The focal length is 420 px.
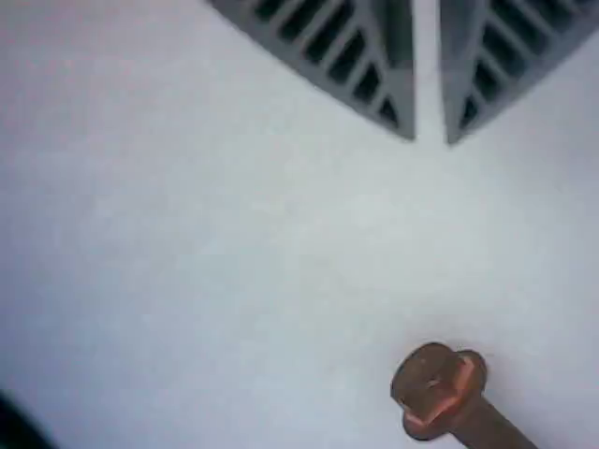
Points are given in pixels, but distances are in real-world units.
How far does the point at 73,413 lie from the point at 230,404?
59 mm

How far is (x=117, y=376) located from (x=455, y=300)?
137 millimetres

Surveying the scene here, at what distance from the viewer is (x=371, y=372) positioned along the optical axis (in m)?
0.163

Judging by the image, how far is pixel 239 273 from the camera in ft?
0.589

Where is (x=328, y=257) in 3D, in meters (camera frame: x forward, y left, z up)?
(0.183, -0.012, -0.015)

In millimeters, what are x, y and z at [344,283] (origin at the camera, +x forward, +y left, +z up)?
(178, -19, -26)

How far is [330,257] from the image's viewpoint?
7.20 inches

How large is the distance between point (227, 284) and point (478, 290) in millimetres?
105

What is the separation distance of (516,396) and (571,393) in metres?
0.022

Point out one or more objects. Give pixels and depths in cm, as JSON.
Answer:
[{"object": "white paper", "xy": [188, 243], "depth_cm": 18.5}]

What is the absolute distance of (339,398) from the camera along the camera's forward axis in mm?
159

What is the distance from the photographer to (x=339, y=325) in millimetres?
170

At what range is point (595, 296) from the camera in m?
0.176

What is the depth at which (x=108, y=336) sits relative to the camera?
16.9 cm

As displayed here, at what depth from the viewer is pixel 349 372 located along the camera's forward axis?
163mm
